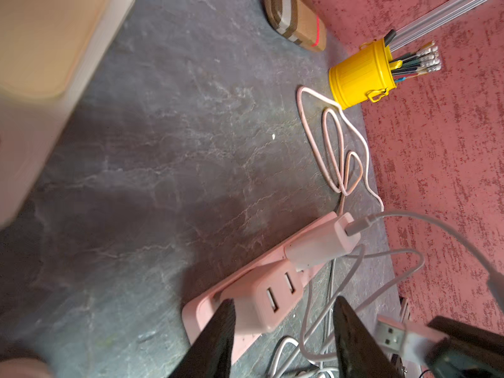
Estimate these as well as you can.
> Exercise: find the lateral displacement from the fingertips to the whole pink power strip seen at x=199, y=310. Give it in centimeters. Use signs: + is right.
-5.5
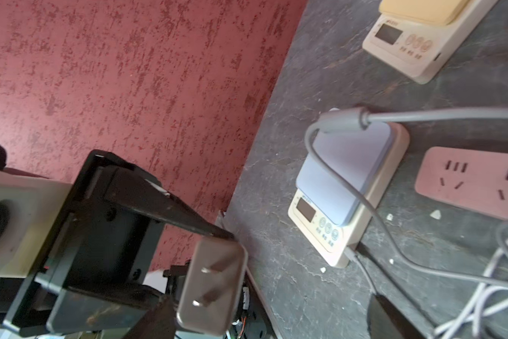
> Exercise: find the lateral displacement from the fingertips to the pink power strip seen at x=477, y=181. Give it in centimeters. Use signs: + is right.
+16.3
